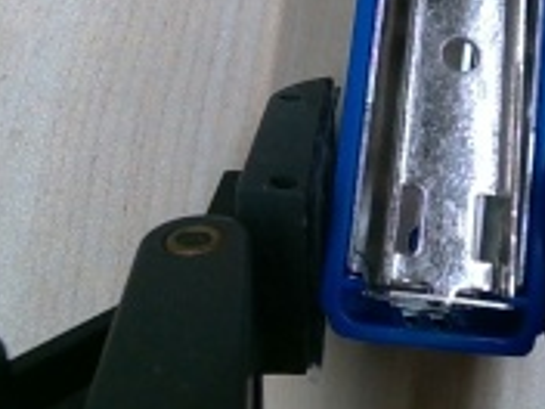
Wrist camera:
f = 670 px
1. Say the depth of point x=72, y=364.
~7.2 cm
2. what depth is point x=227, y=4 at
~11.4 cm
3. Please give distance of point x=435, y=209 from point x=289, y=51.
~4.5 cm
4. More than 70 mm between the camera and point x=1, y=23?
Yes
